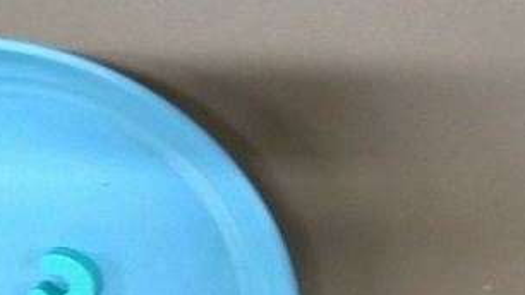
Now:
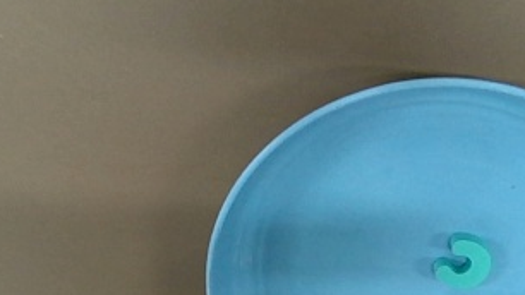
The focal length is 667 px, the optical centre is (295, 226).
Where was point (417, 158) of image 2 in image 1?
out of view
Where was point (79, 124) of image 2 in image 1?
out of view
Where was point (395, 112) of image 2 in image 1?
out of view
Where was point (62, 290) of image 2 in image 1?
out of view
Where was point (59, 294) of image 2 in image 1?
out of view
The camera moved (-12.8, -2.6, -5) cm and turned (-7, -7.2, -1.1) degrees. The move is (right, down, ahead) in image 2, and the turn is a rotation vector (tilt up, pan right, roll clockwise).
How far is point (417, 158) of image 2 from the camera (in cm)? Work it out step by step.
Same point in image 1: out of view, so can't triangulate
Estimated depth ≈ 27.9 cm
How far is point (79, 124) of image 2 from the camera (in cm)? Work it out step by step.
Same point in image 1: out of view, so can't triangulate
Estimated depth ≈ 28.9 cm
